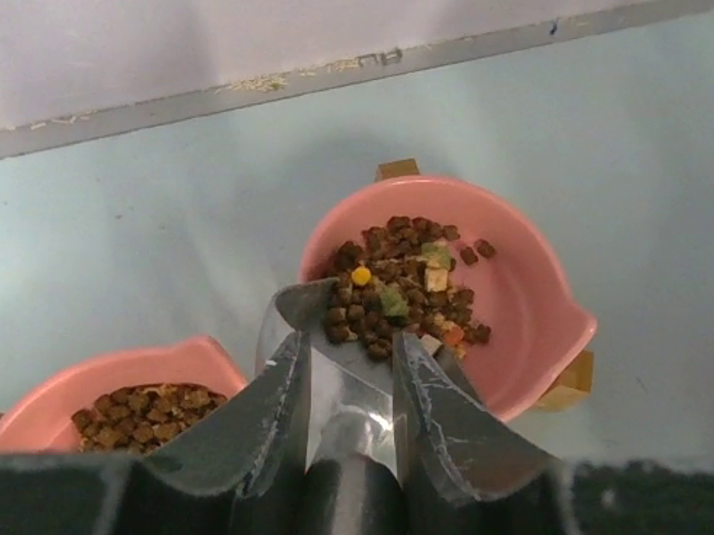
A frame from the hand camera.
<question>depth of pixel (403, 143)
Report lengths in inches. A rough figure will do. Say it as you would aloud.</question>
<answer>fifteen inches</answer>
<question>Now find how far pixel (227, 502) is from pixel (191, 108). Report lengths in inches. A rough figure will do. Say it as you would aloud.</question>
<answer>fifteen inches</answer>
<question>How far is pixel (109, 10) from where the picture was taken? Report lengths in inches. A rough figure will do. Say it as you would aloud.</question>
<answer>thirteen inches</answer>
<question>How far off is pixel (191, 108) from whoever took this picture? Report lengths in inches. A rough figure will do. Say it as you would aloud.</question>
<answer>fifteen inches</answer>
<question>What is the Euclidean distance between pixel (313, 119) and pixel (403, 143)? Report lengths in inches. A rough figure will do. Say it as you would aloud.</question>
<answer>two inches</answer>
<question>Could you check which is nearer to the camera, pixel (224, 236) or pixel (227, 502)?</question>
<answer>pixel (227, 502)</answer>
